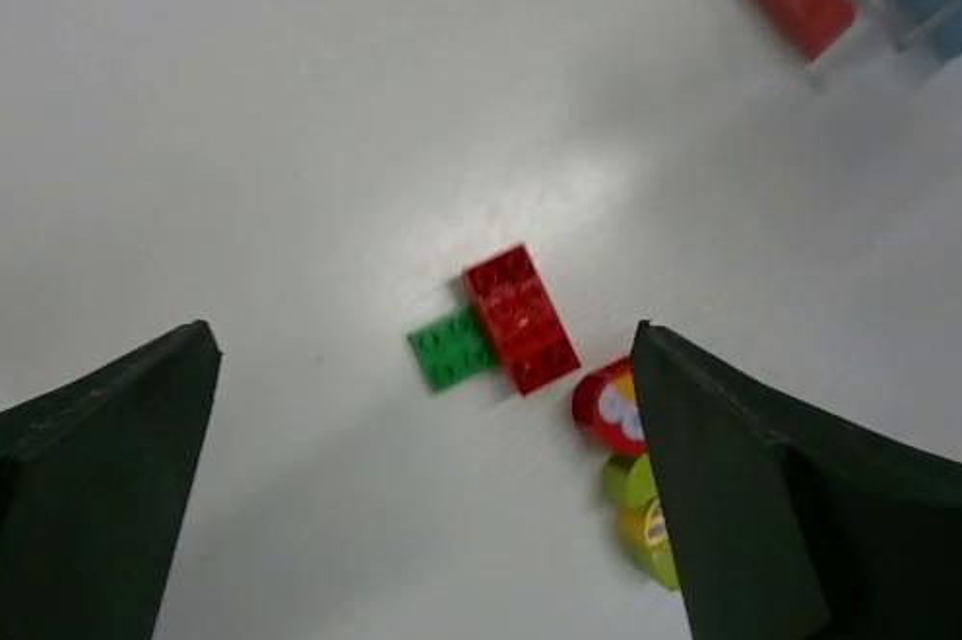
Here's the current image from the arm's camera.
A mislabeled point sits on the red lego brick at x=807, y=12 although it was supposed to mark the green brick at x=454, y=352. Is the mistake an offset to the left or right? right
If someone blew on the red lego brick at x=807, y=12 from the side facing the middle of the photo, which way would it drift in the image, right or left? right
